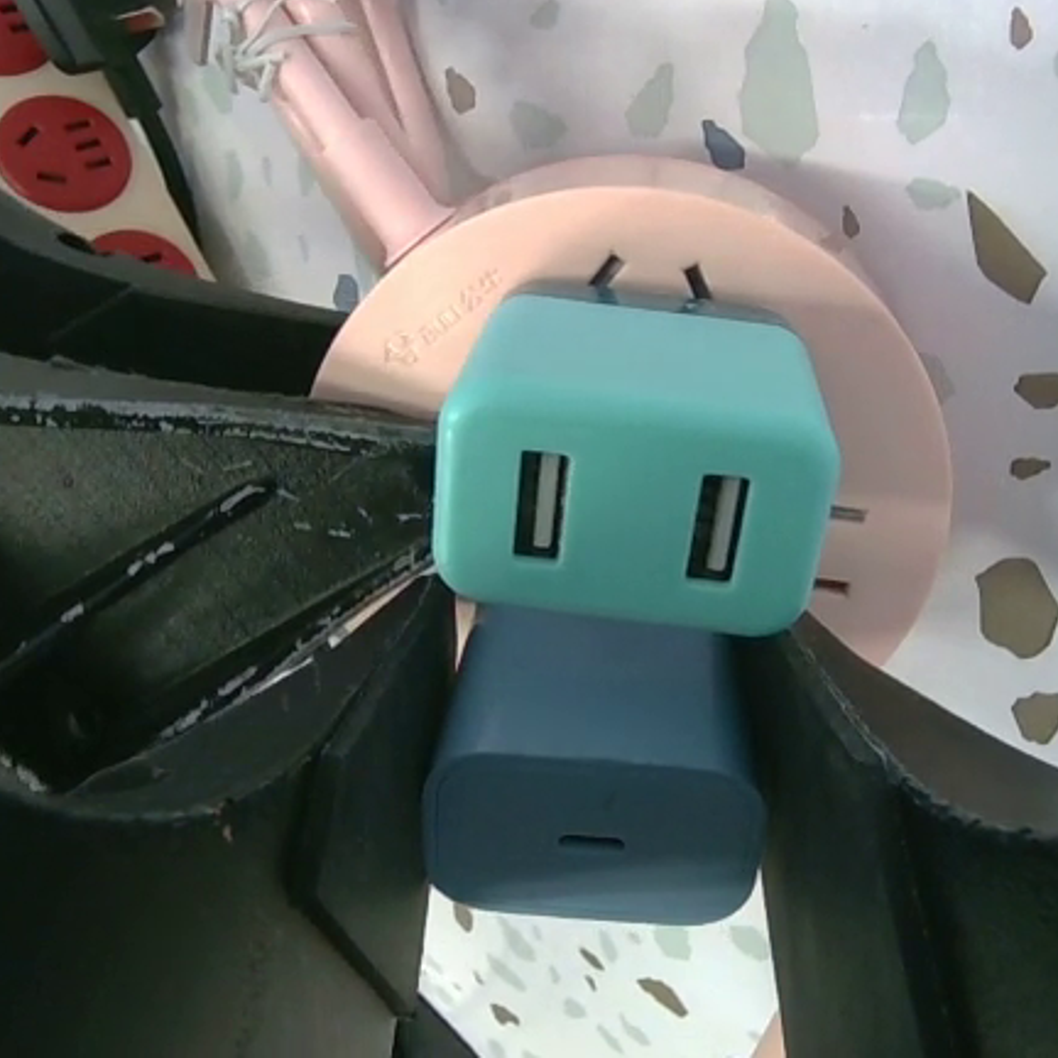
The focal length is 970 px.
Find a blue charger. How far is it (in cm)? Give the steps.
Location: (591, 767)
Endpoints: (435, 752), (754, 787)
Span in the image = √((754 - 435)² + (787 - 752)²) = 321 px
Physical span ≈ 3.7 cm
Distance from the camera = focal length · physical span / span in the image = 970 · 3.7 / 321 = 11.2 cm
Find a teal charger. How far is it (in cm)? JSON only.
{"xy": [635, 459], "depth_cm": 10.1}
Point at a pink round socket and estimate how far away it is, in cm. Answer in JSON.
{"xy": [880, 446], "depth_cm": 14.2}
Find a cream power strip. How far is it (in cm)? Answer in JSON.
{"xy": [25, 128], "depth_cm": 28.2}
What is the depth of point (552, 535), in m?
0.11
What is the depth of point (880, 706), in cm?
9.3
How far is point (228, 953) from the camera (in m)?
0.06
